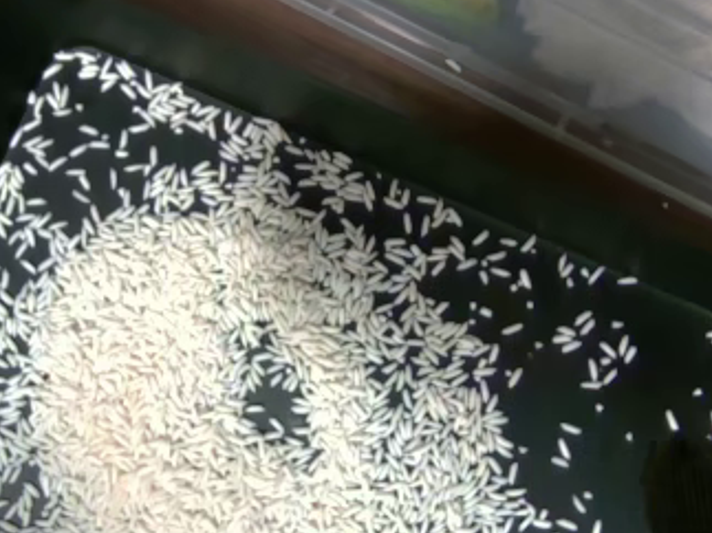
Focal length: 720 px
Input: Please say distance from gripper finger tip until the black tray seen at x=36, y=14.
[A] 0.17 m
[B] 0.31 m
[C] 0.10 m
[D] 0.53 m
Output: A
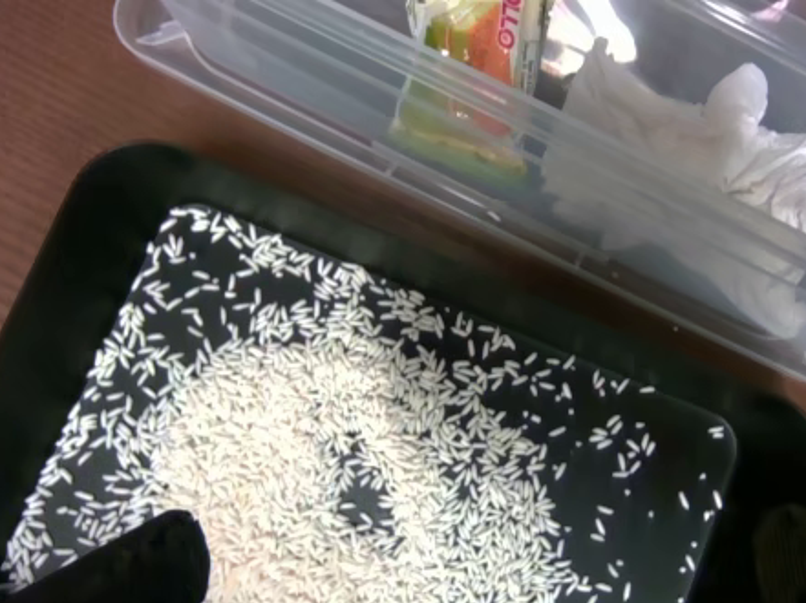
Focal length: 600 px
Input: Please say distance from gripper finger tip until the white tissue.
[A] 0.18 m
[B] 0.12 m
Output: A
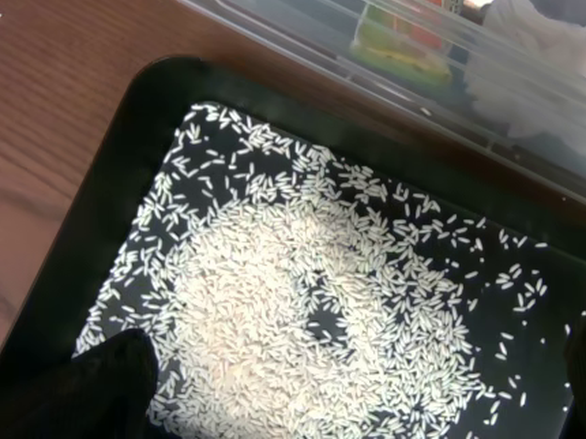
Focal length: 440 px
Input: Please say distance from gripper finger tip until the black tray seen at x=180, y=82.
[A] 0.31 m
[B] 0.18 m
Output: B
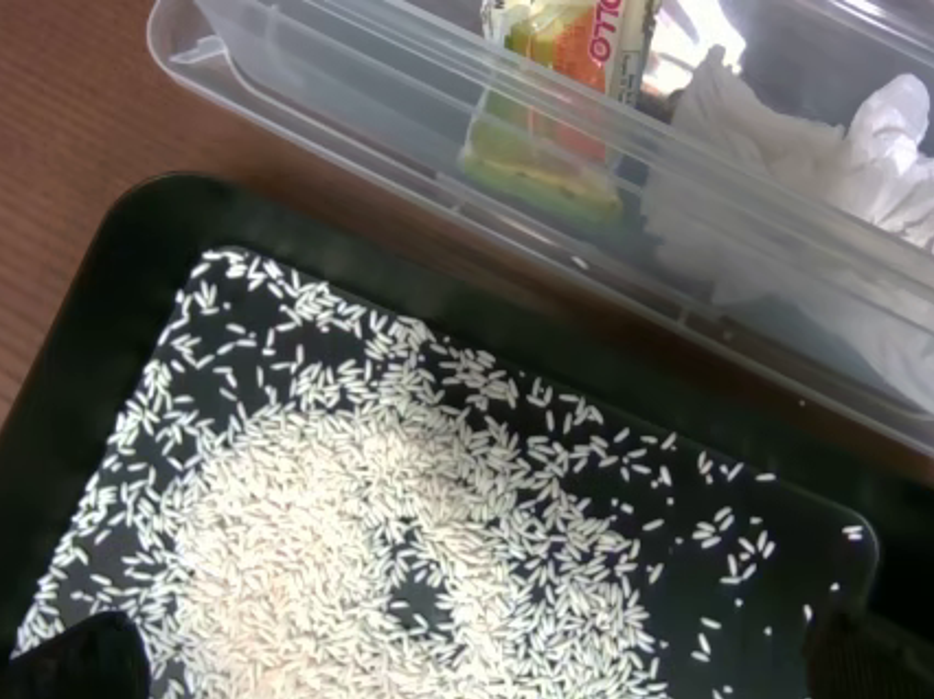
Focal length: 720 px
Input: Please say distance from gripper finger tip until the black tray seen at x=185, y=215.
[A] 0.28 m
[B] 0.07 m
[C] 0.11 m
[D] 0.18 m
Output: D
